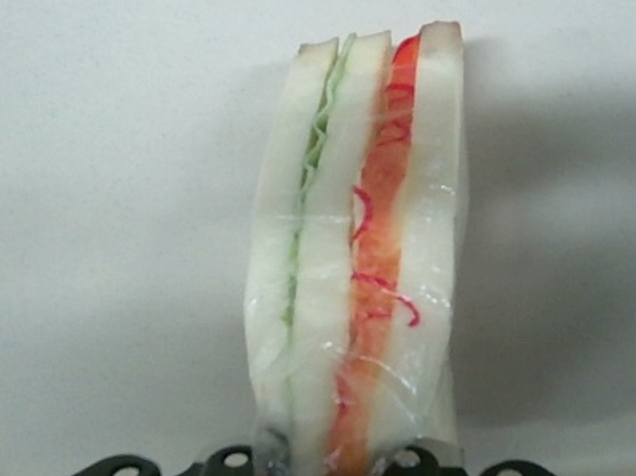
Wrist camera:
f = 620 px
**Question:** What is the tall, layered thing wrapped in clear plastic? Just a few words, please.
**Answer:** A wrapped sandwich

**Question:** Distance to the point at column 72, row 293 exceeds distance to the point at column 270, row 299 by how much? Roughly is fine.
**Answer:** about 12 centimeters

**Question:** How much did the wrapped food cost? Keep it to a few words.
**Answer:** Can't tell from the photo

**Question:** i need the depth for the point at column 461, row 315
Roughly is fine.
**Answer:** about 23 centimeters

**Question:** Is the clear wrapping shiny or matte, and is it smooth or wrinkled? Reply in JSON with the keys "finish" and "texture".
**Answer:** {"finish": "shiny", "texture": "wrinkled"}

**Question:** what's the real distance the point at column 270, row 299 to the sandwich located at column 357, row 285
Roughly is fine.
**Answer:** about 2 centimeters

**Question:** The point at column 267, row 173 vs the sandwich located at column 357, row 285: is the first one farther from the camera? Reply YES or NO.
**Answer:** YES

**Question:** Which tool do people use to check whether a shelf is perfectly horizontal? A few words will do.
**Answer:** A spirit level

